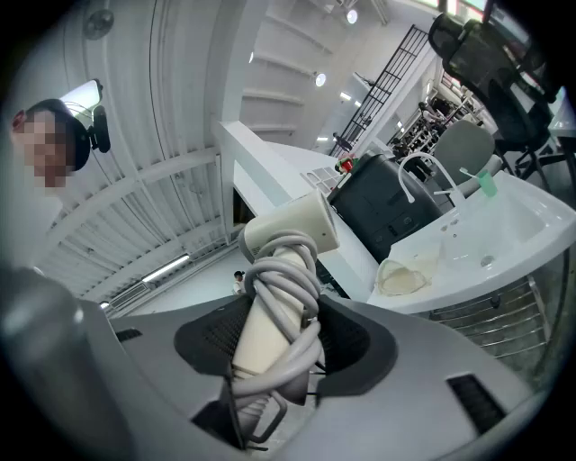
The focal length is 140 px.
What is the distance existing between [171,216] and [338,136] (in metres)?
6.831

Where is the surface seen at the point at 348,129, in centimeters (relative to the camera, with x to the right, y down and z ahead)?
(270.8, -435.1, 486.4)

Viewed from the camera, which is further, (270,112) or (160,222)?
(270,112)

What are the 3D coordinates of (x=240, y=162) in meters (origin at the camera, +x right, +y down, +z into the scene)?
(-0.440, -0.635, 1.193)

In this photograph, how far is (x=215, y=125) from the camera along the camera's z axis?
1.256 metres

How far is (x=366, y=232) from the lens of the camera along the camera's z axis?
925 millimetres

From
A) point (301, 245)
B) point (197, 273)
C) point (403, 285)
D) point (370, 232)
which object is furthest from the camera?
point (197, 273)

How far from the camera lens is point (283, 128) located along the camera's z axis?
15.130 feet

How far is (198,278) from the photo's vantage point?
3.617m

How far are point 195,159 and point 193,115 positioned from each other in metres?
0.546

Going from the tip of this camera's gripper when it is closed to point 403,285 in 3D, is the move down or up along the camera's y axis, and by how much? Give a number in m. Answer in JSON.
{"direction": "down", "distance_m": 0.161}

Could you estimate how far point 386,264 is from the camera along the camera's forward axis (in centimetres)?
49.1

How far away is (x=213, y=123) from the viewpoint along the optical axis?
1.266 m

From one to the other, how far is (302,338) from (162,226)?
304.9cm

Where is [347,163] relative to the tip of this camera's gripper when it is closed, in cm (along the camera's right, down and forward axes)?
(41.1, -48.5, 69.8)

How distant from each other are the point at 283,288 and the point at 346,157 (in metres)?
0.966

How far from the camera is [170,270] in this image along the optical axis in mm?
3312

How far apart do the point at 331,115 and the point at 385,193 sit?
626.6cm

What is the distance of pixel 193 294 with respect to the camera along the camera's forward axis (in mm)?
3336

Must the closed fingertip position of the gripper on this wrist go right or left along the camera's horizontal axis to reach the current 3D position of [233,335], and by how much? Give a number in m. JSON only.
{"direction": "left", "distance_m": 0.026}

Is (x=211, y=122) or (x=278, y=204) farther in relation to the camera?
(x=211, y=122)

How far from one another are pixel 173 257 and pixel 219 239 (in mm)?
1350

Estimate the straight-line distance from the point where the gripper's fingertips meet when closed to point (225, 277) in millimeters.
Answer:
4438

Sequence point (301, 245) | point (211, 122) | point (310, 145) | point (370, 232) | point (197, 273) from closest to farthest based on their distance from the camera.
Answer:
point (301, 245) → point (370, 232) → point (211, 122) → point (197, 273) → point (310, 145)

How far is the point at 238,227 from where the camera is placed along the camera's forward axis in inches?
141.79

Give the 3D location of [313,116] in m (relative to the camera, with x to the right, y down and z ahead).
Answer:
(1.125, -4.687, 4.686)

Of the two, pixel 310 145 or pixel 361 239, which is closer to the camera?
pixel 361 239
